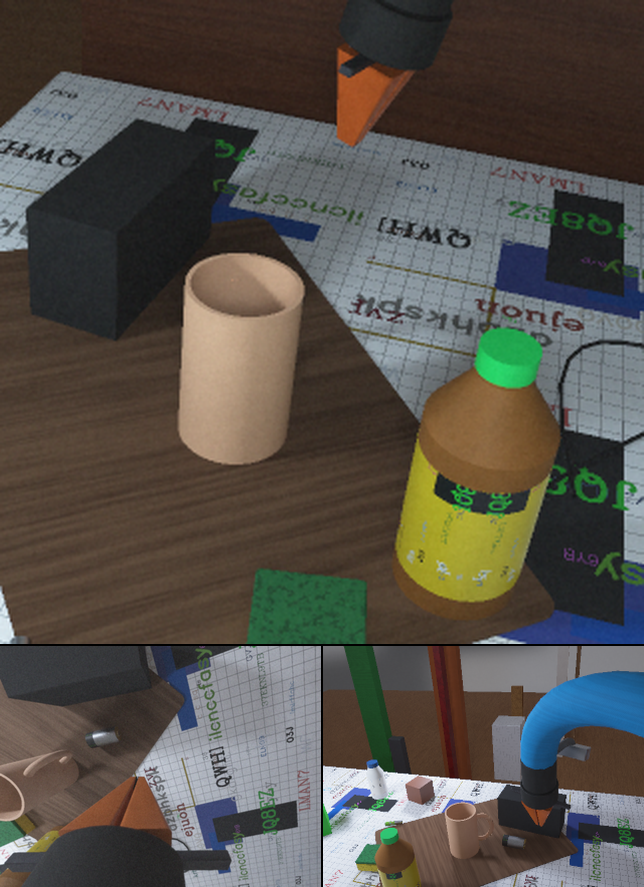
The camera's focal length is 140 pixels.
The Euclidean distance from the mug at 35,783 to the box at 72,672 measures 14cm.
The camera's distance to the sponge at 14,830 comes out to 28cm.
The distance from the camera to the spot at pixel 90,800 exceeds that to the box at 72,672 by 14cm.
